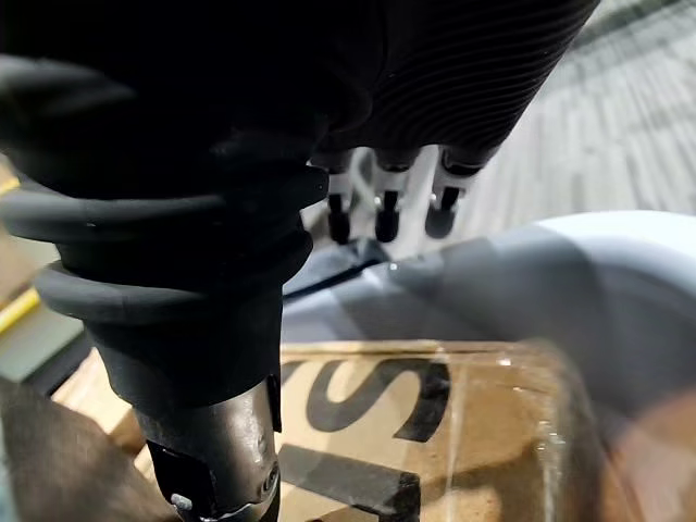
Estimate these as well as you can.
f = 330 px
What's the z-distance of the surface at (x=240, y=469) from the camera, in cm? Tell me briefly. The estimated depth of the surface at (x=240, y=469) from the camera is 7.9 centimetres.
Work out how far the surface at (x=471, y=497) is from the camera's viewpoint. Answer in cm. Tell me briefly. The camera sees the surface at (x=471, y=497) at a depth of 11.5 centimetres.
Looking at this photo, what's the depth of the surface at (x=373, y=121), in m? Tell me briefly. In camera coordinates, the surface at (x=373, y=121) has a depth of 0.087 metres.
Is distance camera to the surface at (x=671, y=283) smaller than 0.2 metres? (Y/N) Y
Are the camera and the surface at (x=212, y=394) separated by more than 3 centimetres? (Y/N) Y
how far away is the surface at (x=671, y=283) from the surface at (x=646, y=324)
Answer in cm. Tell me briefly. The distance separating the surface at (x=646, y=324) and the surface at (x=671, y=283) is roughly 1.9 centimetres.
